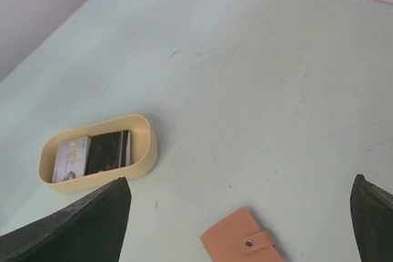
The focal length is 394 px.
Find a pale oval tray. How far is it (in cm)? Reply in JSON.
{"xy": [144, 131], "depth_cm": 65.8}
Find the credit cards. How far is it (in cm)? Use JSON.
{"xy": [110, 149], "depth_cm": 64.7}
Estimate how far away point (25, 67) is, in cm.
83.6
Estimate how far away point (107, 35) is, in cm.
83.6
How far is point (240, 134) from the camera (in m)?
0.632
